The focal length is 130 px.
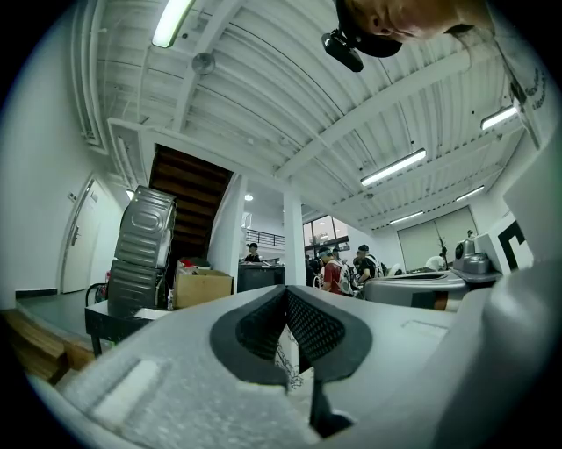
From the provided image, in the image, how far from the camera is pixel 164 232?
3.769ft

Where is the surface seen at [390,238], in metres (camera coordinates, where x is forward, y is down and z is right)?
(4.601, 0.695, 4.449)

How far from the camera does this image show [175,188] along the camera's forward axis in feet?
5.872

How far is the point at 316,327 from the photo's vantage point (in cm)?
6.5

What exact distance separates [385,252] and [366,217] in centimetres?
207.8

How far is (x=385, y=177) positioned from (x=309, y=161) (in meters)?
1.731

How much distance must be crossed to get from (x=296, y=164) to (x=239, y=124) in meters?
0.964

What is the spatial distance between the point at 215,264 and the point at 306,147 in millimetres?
2303

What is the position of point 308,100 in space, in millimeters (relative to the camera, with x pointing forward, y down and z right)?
(1148, -1358, 285)

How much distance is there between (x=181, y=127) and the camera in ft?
3.820

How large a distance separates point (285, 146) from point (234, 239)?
4.857ft

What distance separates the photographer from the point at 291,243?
1954 millimetres

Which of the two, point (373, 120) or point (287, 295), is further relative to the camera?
point (373, 120)

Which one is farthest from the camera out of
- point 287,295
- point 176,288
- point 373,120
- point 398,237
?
point 398,237

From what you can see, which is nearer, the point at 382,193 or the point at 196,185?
the point at 196,185

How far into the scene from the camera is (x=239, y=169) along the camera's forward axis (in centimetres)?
183.0

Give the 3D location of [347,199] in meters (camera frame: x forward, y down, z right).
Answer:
(3.029, -0.559, 1.570)

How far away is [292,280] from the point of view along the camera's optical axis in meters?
1.758

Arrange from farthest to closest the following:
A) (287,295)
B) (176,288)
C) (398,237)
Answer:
(398,237)
(176,288)
(287,295)

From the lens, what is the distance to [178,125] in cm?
110.3

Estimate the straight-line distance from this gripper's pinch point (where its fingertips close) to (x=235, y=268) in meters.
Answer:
1.561

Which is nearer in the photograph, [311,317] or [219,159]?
[311,317]

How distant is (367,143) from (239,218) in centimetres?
216.3

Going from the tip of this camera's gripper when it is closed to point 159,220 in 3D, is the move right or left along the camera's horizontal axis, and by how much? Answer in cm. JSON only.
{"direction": "left", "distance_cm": 131.5}

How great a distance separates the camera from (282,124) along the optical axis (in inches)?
56.60

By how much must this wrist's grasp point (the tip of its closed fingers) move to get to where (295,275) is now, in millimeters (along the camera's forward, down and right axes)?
(1632, 685, 164)

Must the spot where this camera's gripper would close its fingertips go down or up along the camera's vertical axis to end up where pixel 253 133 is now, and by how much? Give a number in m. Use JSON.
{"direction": "up", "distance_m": 1.229}
